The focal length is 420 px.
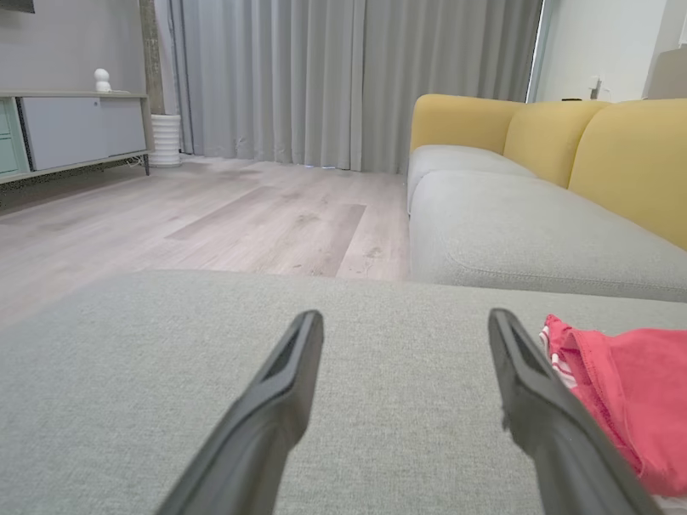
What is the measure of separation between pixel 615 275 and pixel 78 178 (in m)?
2.938

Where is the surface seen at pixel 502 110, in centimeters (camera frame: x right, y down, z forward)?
(101.6, -94.0, 260.1)

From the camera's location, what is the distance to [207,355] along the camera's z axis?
330 mm

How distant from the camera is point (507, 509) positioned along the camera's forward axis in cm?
19.6

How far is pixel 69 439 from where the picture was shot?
0.247 metres

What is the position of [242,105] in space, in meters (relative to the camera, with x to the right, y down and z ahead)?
(-0.823, -1.262, 3.703)

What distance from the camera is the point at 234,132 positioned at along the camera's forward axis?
3.775 meters

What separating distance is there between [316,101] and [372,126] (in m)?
0.498

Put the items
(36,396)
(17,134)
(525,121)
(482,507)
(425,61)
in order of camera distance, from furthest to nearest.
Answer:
(425,61), (525,121), (17,134), (36,396), (482,507)

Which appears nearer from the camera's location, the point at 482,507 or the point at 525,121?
the point at 482,507

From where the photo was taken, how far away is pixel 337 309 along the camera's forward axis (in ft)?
1.339

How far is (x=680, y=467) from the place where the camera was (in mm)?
170

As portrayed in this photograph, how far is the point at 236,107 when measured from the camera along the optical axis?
12.186 ft

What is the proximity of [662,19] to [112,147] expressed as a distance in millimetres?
2753

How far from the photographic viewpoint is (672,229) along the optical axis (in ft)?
2.914

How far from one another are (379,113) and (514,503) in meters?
3.616

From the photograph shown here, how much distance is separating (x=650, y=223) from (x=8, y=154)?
7.827 ft

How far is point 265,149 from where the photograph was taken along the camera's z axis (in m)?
3.778

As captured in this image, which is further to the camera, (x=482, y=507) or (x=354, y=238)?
(x=354, y=238)

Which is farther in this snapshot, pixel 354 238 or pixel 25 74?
pixel 25 74

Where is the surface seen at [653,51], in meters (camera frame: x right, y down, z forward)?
(1.246, -0.845, 1.551)

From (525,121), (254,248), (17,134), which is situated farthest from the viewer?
(525,121)

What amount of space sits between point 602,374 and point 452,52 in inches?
142.02
